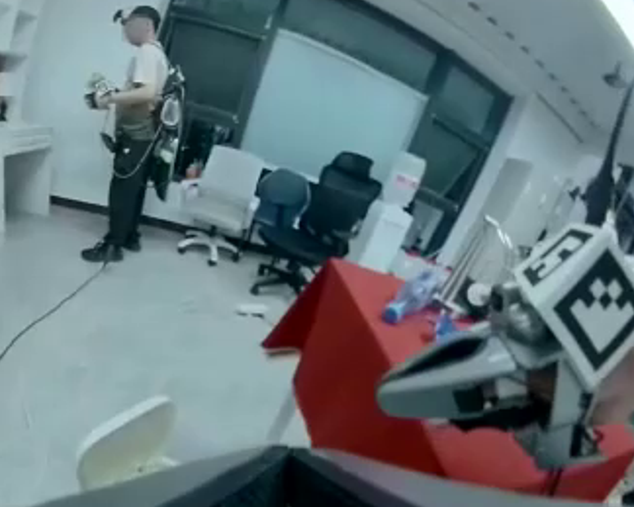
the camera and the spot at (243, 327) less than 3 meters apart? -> yes
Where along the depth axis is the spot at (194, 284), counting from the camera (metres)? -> Approximately 1.82 meters.
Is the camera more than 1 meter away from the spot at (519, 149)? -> yes
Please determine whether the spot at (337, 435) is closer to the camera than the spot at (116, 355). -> yes
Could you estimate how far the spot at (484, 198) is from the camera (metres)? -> The camera is 3.21 meters from the spot at (484, 198).
